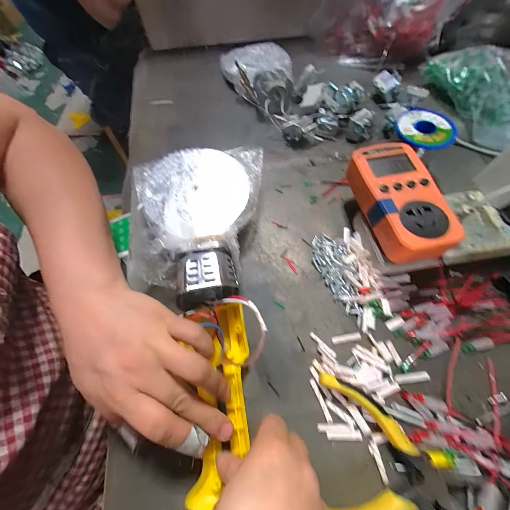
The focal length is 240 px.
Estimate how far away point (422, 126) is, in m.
0.275
